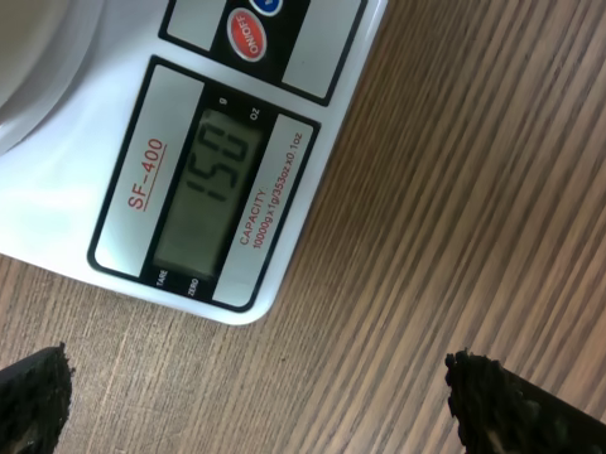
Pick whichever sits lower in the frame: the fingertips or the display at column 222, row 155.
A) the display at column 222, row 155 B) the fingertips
B
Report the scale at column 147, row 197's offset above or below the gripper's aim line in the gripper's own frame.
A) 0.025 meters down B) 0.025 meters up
B
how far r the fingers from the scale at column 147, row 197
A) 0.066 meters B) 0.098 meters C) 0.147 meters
A
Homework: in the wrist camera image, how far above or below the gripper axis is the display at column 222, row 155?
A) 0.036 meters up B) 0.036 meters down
A
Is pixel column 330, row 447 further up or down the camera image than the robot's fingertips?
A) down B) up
A
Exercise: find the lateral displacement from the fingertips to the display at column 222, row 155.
0.014 meters to the left.
